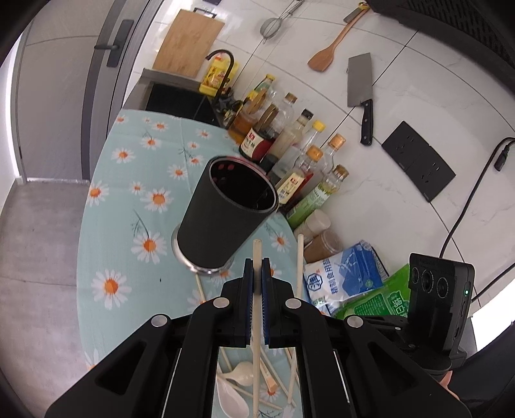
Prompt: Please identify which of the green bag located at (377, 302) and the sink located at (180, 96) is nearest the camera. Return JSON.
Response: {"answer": "green bag"}

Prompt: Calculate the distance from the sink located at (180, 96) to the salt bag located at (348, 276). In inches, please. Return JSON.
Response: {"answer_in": 42.8}

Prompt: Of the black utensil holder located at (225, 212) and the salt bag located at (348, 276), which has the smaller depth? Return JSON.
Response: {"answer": "black utensil holder"}

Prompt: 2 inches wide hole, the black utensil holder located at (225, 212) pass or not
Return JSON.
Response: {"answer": false}

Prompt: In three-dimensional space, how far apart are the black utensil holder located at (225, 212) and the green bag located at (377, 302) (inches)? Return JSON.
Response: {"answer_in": 14.1}

